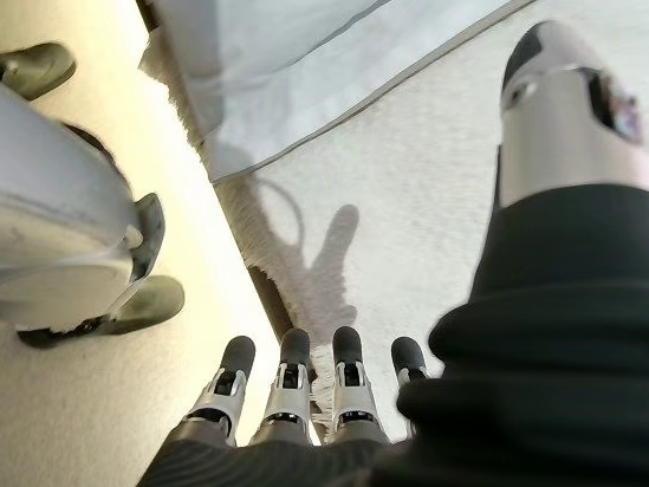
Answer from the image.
i need the depth for the spot at (x=487, y=174)
(1) 5.6 inches
(2) 9.7 inches

(2)

Depth of the spot at (x=130, y=69) from the viewer?
(1) 22.0 inches
(2) 10.1 inches

(1)

The spot at (x=466, y=258) is how far from the camera?
(1) 10.0 inches
(2) 3.9 inches
(3) 15.9 inches
(4) 6.3 inches

(1)

Find the depth of the spot at (x=20, y=75).
(1) 21.1 inches
(2) 14.9 inches
(3) 29.7 inches
(4) 10.6 inches

(1)

